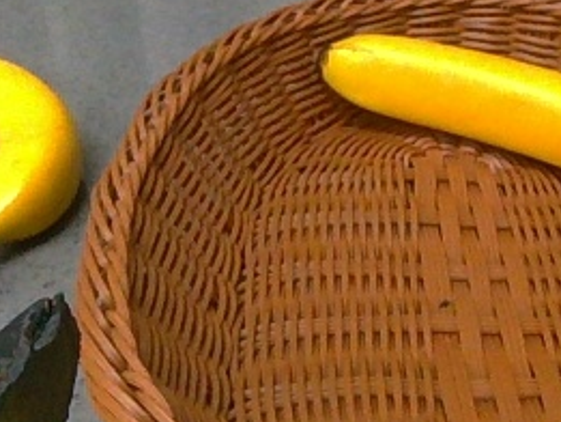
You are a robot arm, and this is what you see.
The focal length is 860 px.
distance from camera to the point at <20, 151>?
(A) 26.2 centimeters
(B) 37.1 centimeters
B
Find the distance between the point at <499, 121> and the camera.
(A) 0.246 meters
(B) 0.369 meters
B
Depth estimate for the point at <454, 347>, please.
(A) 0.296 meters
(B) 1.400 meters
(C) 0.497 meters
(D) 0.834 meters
A
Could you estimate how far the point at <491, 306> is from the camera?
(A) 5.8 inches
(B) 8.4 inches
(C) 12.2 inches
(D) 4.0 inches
C
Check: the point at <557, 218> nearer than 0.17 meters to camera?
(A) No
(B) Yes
A
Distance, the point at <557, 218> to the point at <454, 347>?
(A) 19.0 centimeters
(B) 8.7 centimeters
B
